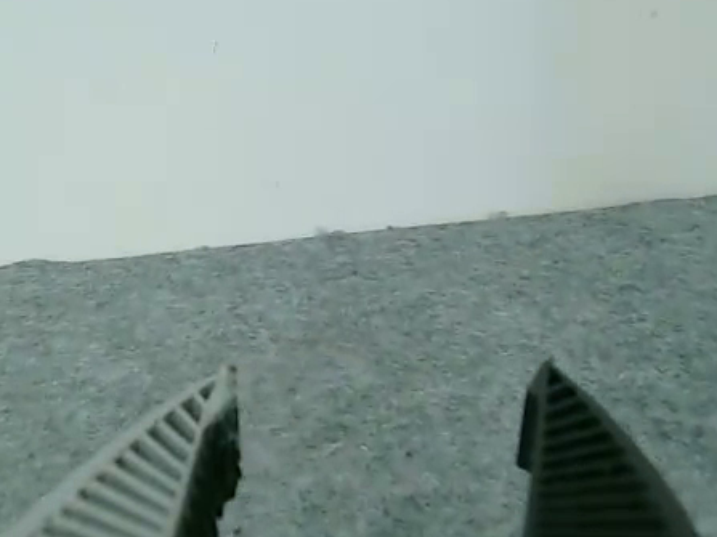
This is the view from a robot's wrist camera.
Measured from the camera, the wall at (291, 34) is 15.0 in away.
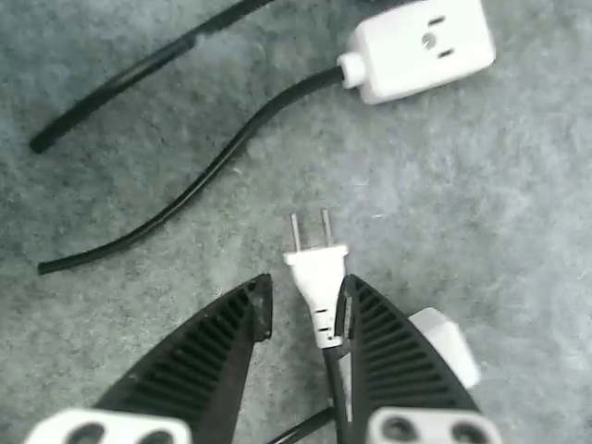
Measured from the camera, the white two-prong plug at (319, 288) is 6.5 in away.
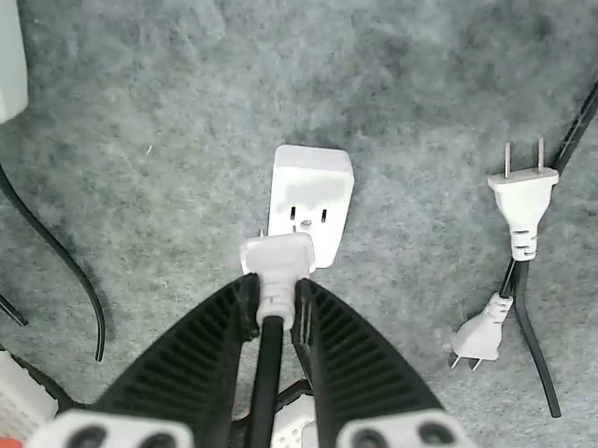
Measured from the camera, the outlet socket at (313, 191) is 6.3 in away.
